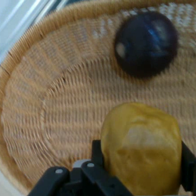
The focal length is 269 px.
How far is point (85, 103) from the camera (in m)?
0.378
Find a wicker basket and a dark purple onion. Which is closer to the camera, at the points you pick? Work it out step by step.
Wicker basket: pixel (33, 112), depth ≈ 38.3 cm
Dark purple onion: pixel (146, 43), depth ≈ 31.5 cm
Depths: 31.5 < 38.3
Closer to the camera: dark purple onion
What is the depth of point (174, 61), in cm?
37.1
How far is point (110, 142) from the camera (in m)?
0.159
